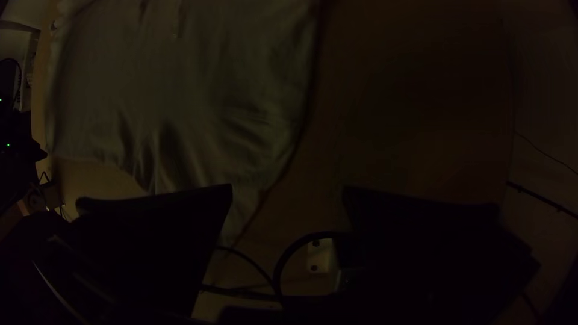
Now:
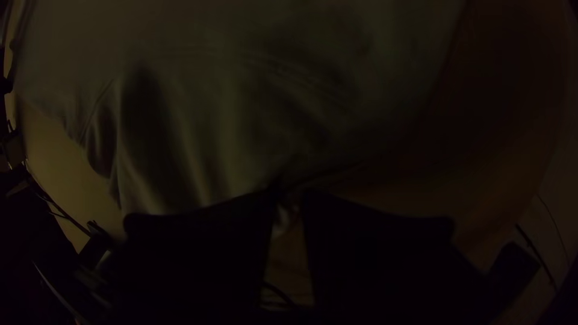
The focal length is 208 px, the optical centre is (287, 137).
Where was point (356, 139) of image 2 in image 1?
[264, 139]
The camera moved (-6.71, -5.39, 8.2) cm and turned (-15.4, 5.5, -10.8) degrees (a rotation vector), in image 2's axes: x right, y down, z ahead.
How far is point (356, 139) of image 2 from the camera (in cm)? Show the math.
Same point in image 1: (264, 139)
Lens distortion: small
Without the rotation = (264, 139) rotated by (15.4, -5.5, 10.8) degrees = (248, 75)
Parallax in x = 248 - 356 = -108 px
Pixels from centre = 248 - 287 = -39 px
Depth = (focal length × move right - pixels from centre × move ahead) / parallax = (208 × (-6.71) - (-39) × 8.2) / (-108) = (-1395.68 - (-319.8)) / (-108) = -1075.88 / (-108) = 10.0 cm
